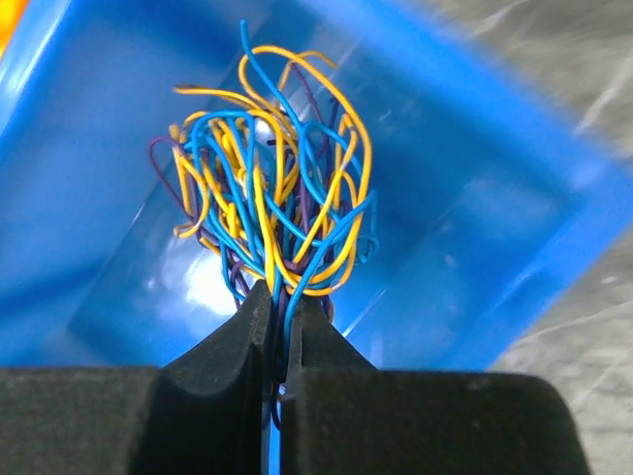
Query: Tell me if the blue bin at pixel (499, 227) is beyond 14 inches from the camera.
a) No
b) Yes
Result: a
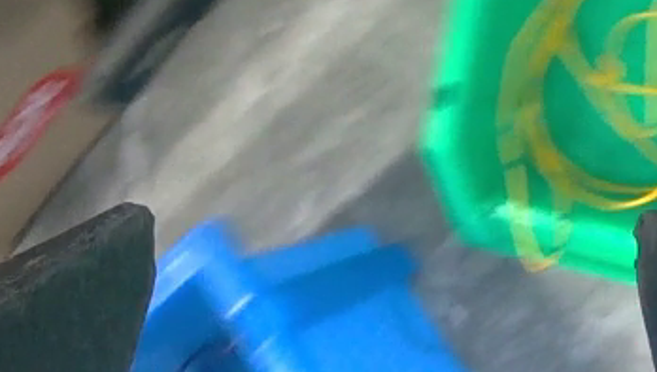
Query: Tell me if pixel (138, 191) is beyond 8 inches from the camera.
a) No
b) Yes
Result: b
